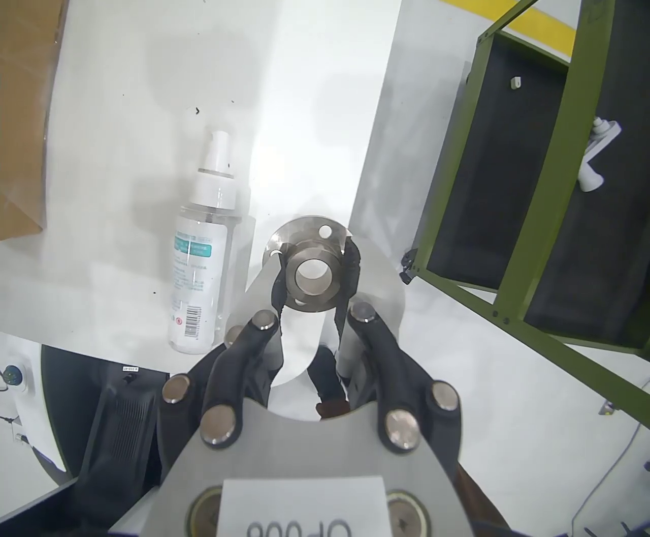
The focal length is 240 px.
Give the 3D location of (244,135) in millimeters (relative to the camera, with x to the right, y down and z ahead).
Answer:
(-50, -84, 163)

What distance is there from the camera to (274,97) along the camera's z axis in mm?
158

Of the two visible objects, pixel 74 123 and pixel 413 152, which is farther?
pixel 413 152

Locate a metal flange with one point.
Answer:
(310, 269)

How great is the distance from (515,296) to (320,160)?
40.7cm

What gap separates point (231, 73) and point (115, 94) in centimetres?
8.0

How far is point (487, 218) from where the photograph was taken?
0.68m

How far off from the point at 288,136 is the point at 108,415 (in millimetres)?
787

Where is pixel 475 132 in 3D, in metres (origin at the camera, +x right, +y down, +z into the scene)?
(0.422, -0.338, 0.625)

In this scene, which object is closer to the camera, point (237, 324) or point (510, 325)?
point (237, 324)

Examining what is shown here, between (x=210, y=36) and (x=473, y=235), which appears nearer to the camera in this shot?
(x=210, y=36)

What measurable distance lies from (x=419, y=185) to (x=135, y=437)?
1.04 metres

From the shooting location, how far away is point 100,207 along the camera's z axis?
171 mm

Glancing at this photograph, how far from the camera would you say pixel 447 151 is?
0.66 meters

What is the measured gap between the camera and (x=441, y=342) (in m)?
0.91

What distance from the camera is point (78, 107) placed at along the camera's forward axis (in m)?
0.15

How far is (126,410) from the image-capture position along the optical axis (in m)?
0.57

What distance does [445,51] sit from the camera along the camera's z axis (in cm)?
69.1
